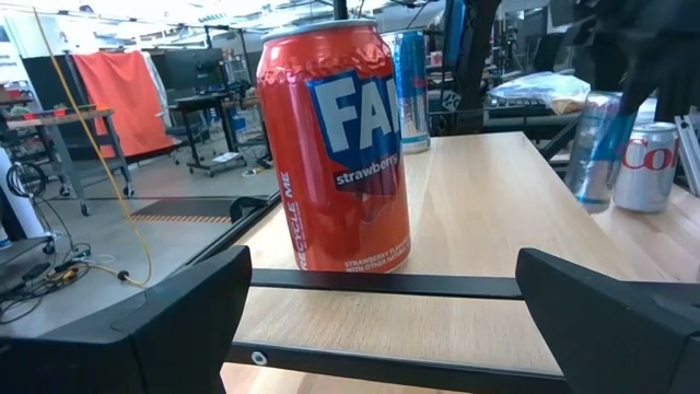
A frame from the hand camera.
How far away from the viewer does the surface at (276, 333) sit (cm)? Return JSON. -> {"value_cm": 16.2}
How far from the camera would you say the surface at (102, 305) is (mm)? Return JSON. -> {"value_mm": 2105}
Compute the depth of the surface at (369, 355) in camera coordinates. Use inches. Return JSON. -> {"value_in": 5.6}
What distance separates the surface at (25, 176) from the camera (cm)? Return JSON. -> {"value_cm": 298.6}
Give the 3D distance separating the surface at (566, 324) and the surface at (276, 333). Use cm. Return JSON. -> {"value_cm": 12.0}
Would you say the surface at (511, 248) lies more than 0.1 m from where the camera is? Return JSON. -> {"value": true}
